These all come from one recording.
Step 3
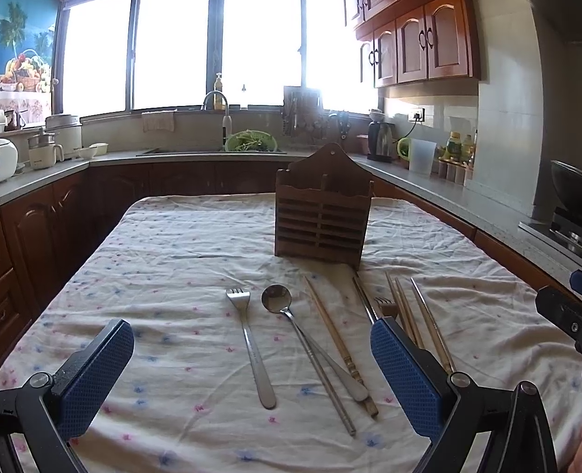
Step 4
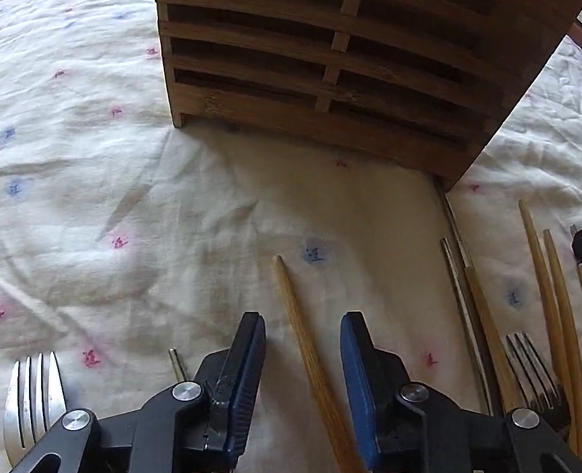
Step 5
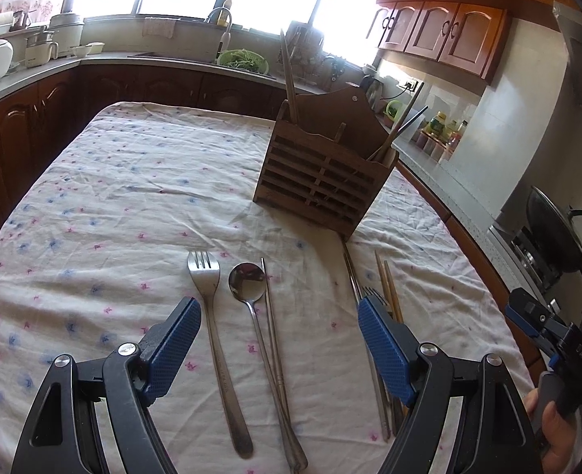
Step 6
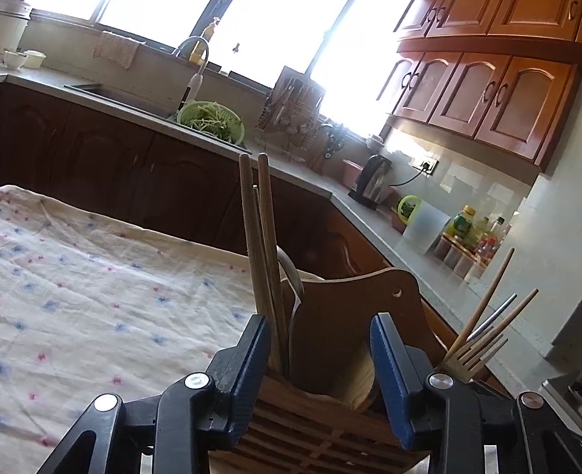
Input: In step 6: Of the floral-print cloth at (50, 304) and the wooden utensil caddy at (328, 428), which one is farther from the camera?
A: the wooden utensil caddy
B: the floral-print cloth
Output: B
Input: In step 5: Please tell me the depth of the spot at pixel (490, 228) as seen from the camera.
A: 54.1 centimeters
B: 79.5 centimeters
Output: A
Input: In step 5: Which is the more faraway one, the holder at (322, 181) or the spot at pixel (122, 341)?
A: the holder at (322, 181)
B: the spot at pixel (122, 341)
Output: A
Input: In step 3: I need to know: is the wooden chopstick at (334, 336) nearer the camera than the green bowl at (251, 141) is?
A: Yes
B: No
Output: A
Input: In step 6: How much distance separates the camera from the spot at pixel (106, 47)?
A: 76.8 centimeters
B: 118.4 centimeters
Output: B
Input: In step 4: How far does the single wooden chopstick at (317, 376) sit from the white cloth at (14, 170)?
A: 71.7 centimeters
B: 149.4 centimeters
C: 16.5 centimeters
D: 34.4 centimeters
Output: C
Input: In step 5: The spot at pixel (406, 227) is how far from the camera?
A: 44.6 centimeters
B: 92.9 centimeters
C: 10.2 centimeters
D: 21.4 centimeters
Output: A
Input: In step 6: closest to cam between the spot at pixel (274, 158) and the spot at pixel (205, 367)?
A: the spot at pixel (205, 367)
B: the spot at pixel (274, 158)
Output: A
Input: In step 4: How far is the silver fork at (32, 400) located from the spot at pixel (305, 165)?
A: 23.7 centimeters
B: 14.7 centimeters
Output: B
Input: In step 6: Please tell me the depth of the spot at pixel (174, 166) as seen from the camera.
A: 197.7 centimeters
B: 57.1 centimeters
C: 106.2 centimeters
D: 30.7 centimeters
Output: C
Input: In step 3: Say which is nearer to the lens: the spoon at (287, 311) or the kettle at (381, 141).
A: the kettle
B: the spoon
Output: B
